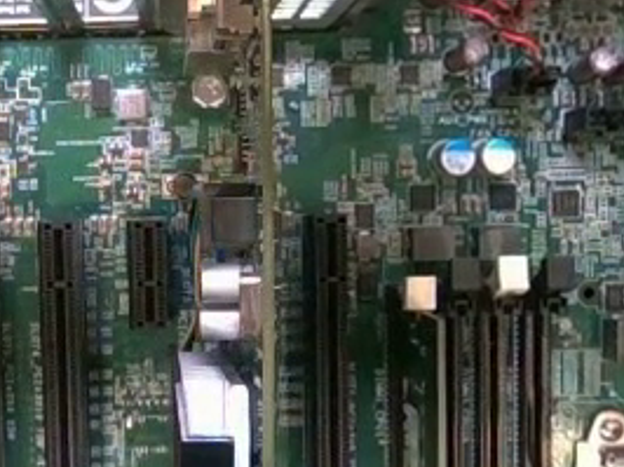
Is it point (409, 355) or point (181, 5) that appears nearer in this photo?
point (181, 5)

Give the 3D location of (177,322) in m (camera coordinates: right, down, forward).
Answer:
(-0.031, 0.020, 0.211)

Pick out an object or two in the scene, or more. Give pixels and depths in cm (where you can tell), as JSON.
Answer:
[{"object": "green motherboard", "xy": [104, 146], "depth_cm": 21.1}, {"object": "gpu", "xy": [228, 378]}]

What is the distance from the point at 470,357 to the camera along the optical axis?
0.731ft

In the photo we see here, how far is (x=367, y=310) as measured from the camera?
0.726 feet

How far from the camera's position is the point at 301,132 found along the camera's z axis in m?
0.218

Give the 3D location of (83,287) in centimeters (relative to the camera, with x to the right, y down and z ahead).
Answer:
(-5.2, 1.2, 20.8)

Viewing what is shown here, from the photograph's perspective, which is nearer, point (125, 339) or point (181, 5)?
point (181, 5)

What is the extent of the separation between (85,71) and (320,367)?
8.7 cm

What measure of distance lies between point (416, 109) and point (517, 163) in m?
0.027

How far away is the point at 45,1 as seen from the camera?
0.179m

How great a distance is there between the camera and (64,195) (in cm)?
21.0

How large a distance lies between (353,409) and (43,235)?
0.271 ft

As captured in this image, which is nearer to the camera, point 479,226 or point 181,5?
point 181,5

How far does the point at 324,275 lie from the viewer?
0.695ft

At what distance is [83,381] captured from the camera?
0.686 feet

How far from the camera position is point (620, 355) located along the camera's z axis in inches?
8.89
